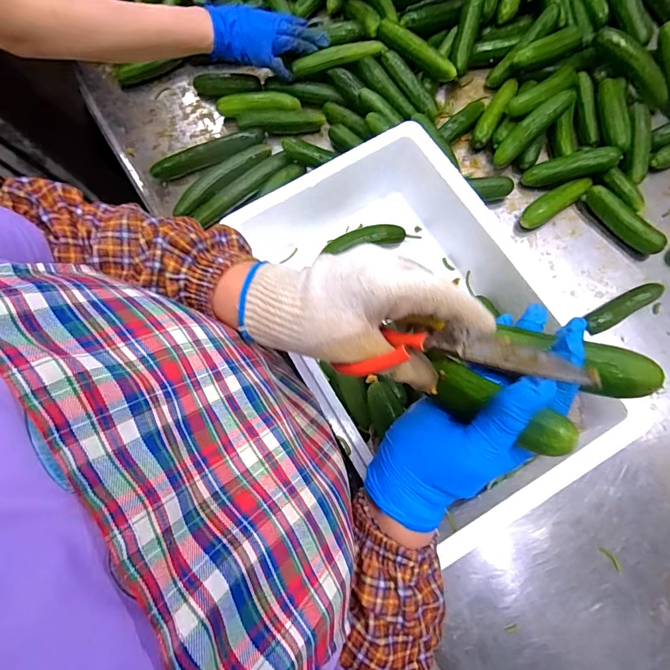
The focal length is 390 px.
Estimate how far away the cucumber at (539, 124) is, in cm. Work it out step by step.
Edge pixels: (493, 163), (572, 89)
Physical size ≈ 15.1 cm
Size in pixels = sqrt((572 - 493)^2 + (163 - 89)^2) = 108 px
Distance = focal length * physical size / size in pixels = 390 * 15.1 / 108 = 54.5 cm
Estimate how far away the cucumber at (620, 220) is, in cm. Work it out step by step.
Edge pixels: (587, 192), (661, 251)
Physical size ≈ 12.9 cm
Size in pixels = sqrt((661 - 587)^2 + (251 - 192)^2) = 95 px
Distance = focal length * physical size / size in pixels = 390 * 12.9 / 95 = 53.0 cm
